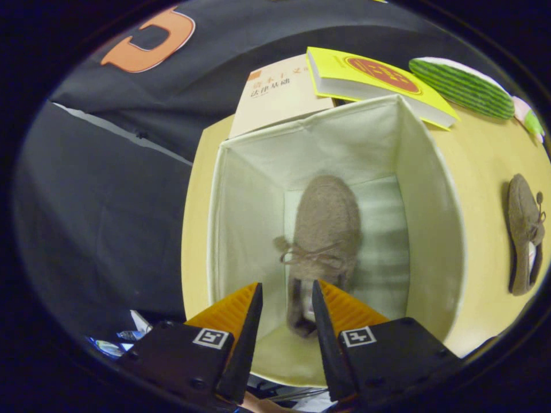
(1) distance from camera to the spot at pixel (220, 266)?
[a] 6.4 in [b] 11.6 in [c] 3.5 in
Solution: a
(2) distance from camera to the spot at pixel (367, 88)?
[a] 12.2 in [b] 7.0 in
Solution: b
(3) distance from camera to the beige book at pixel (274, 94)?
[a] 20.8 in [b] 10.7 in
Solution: b
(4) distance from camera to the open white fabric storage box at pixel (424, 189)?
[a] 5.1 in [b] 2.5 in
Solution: a
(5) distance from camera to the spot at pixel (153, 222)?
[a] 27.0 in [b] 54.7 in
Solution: a
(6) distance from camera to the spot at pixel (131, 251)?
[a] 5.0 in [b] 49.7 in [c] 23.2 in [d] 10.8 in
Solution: c
